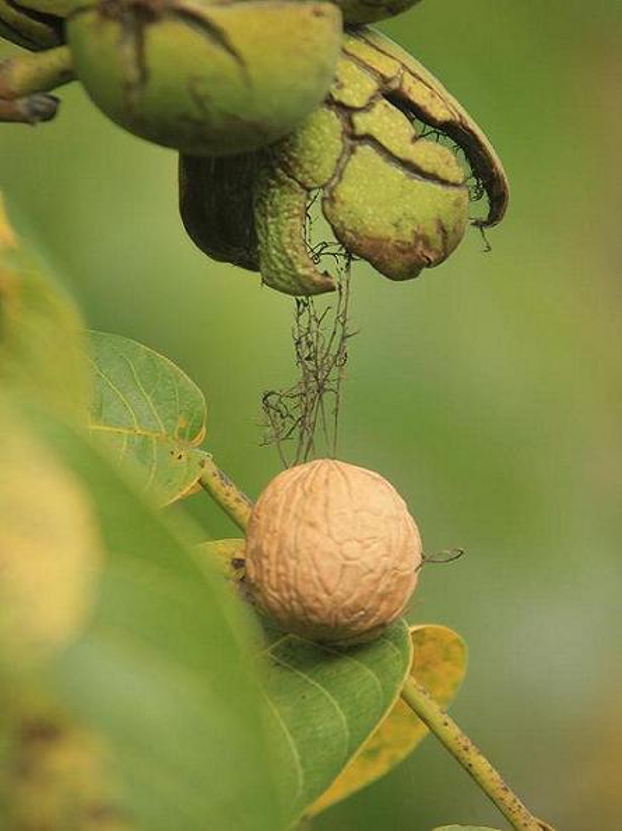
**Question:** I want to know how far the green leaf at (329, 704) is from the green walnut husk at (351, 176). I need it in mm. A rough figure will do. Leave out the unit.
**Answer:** 109

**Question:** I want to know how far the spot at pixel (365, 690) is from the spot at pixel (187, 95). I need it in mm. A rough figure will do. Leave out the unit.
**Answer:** 146

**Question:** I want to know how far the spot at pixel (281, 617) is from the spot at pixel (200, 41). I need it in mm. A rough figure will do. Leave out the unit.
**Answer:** 152

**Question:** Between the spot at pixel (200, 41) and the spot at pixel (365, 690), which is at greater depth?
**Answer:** spot at pixel (365, 690)

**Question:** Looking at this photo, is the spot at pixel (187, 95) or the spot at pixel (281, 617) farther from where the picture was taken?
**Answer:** spot at pixel (281, 617)

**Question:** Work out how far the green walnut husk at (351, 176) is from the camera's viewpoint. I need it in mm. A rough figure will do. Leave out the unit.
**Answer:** 448

